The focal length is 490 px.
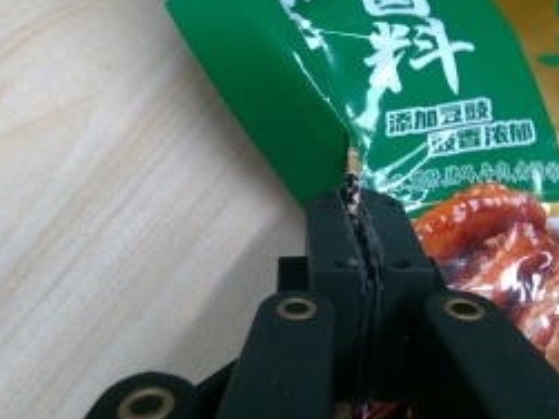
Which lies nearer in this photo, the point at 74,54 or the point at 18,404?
the point at 18,404

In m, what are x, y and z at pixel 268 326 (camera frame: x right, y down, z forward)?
(-0.001, 0.016, 0.067)

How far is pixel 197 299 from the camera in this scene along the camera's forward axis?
0.11 m

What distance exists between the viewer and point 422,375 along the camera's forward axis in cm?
7.3

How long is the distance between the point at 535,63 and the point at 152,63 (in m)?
0.11

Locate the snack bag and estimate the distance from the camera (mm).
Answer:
[457, 101], 120 mm

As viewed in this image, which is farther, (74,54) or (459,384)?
(74,54)

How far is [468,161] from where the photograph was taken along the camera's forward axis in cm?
11.6

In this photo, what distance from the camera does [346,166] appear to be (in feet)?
0.32

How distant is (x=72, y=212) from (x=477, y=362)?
9.8cm

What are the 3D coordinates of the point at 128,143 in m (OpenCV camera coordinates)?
(-0.039, -0.017, 0.127)

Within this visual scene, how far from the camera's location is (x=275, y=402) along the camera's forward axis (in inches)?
2.14

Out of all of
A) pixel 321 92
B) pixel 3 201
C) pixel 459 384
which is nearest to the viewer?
pixel 459 384

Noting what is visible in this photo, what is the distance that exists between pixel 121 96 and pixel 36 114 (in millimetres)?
22

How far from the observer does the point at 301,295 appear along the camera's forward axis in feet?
0.24

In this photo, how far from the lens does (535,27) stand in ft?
0.44

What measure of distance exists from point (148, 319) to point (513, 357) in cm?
7.8

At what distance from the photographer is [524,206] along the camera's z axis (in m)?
0.11
